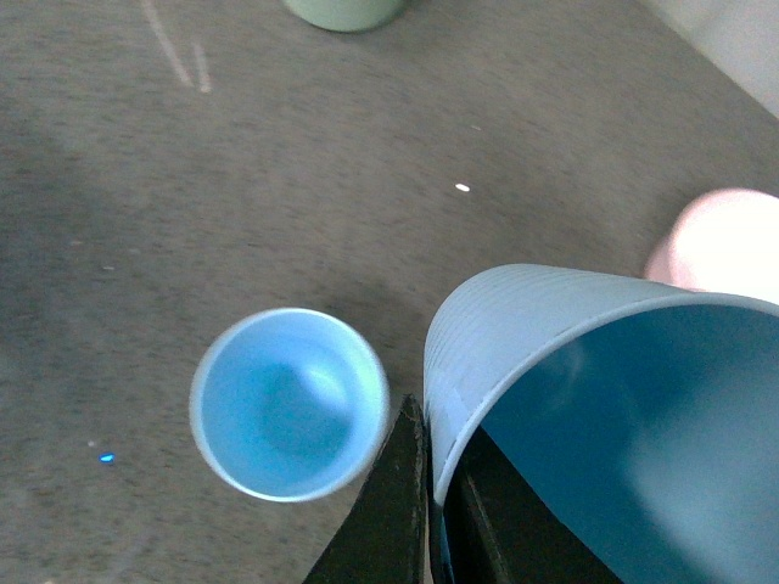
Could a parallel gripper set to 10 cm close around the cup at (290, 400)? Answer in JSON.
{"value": true}
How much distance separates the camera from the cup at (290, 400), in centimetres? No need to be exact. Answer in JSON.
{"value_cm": 27}
